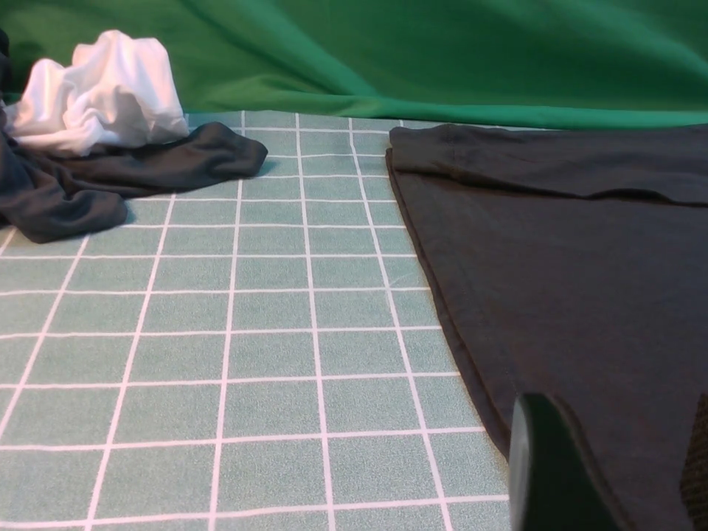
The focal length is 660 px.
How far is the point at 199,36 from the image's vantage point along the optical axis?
61.1cm

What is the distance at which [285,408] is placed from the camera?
1.086 feet

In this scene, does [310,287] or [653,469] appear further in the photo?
[310,287]

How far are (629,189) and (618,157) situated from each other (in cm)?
6.3

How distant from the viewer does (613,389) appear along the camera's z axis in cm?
35.6

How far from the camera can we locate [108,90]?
19.12 inches

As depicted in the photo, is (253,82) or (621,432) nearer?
(621,432)

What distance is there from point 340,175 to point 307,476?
1.019 feet

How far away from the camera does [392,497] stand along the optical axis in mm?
290

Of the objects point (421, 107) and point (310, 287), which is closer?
point (310, 287)

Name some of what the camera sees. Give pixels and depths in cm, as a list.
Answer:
- shirt [623,280]: 45.3 cm

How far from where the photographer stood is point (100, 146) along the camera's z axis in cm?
50.5

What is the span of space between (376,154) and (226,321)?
264mm

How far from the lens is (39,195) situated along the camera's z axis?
0.445 m

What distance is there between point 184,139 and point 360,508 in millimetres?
344

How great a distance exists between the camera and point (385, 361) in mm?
366

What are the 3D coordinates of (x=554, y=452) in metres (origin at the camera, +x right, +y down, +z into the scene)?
(0.029, 0.027, 0.094)

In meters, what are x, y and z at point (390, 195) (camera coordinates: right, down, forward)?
(0.029, -0.057, 0.535)
